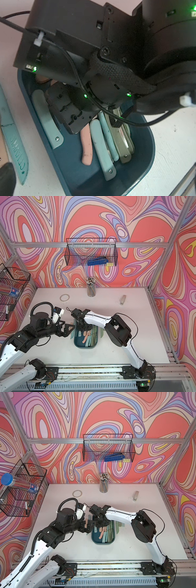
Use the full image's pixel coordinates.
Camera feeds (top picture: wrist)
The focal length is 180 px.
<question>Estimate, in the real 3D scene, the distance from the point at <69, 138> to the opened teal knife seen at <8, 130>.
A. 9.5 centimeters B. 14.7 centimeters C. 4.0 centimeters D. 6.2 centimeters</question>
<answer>A. 9.5 centimeters</answer>
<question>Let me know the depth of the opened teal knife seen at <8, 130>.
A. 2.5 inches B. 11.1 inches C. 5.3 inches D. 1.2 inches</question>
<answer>B. 11.1 inches</answer>
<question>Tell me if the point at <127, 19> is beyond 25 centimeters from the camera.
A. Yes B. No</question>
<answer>B. No</answer>
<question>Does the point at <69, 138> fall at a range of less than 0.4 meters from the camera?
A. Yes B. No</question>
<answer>A. Yes</answer>
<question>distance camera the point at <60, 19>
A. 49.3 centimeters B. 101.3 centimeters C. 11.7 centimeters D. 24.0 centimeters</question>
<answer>C. 11.7 centimeters</answer>
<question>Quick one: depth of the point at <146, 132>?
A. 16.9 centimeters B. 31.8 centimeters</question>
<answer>B. 31.8 centimeters</answer>
